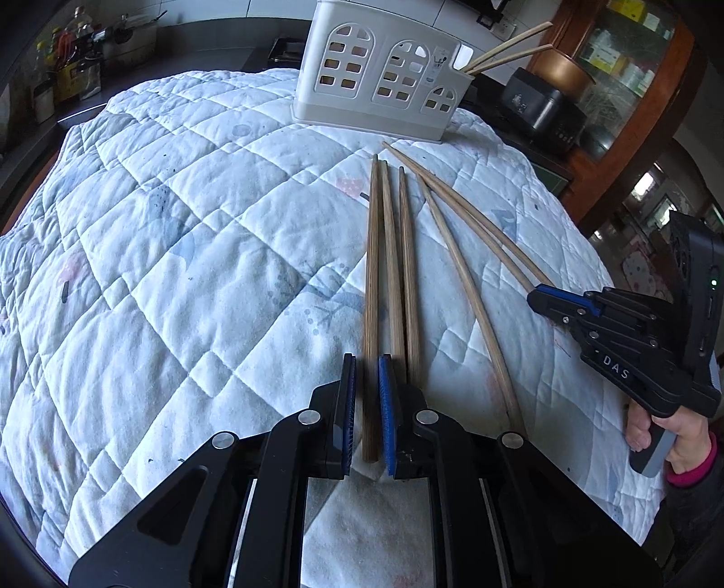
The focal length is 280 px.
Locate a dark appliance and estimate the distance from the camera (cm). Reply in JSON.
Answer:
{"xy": [543, 108], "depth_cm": 62.8}

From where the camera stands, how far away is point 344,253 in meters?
0.165

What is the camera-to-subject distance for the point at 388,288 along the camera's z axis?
15.8cm

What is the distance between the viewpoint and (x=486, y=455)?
0.065m

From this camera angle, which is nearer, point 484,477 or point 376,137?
point 484,477

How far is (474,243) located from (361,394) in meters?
0.157

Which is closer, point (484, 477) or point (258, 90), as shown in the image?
point (484, 477)

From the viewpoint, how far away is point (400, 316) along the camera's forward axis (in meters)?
0.147

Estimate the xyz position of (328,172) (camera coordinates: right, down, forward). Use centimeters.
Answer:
(-2.9, -9.6, 20.7)

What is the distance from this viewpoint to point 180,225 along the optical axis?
140 mm

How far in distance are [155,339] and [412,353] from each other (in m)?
0.127

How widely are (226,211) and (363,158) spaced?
13.9cm

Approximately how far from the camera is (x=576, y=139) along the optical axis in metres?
0.682

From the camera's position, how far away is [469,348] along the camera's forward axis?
0.154m

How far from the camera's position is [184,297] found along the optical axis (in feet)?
0.390

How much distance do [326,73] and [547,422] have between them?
34.6 centimetres

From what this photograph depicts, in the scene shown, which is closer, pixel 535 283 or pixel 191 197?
pixel 191 197

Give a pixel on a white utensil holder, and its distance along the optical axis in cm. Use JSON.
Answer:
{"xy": [380, 86], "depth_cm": 23.2}

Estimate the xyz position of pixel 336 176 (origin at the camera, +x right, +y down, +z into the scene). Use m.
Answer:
(-0.023, -0.093, 0.208)

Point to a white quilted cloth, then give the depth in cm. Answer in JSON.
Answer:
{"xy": [180, 271], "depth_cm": 12.5}
